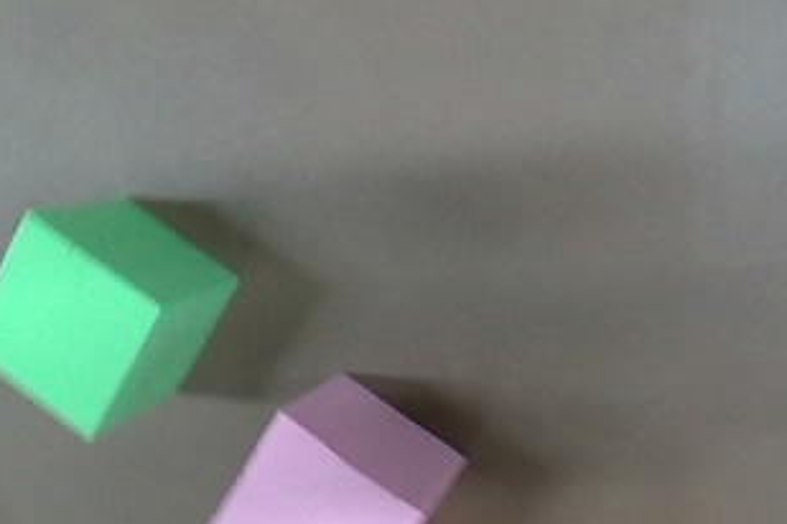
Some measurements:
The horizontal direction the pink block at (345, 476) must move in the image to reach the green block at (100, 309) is left.
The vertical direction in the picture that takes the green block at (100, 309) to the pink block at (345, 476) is down.
